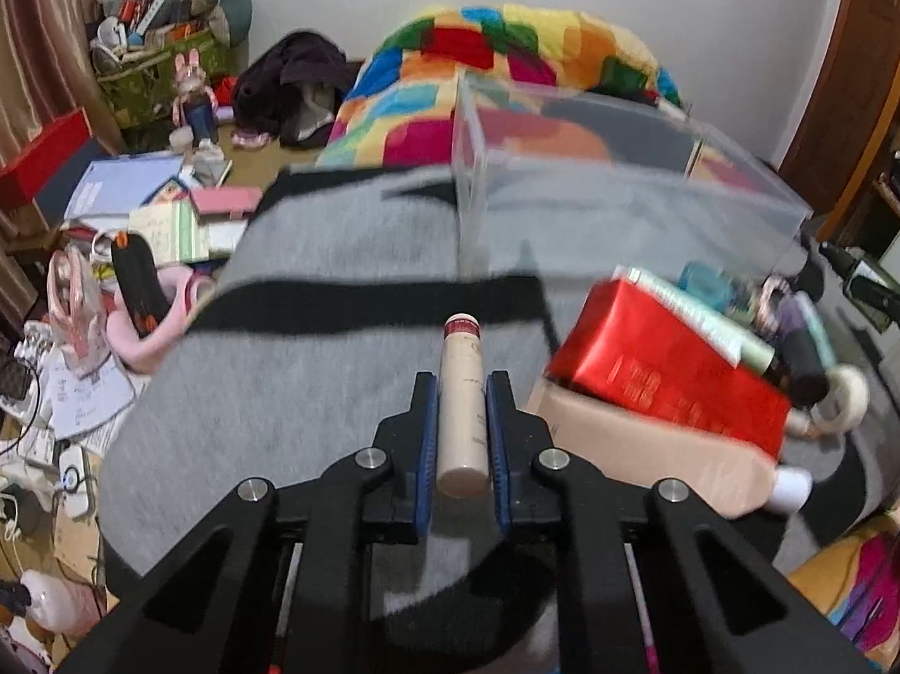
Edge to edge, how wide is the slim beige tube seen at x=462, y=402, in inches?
Probably around 0.5 inches.
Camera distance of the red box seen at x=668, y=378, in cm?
Estimated at 14.4 centimeters.
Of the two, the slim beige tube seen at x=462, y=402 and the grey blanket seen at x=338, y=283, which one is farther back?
The grey blanket, I'd say.
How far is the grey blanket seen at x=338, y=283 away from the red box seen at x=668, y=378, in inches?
My estimate is 6.6 inches.
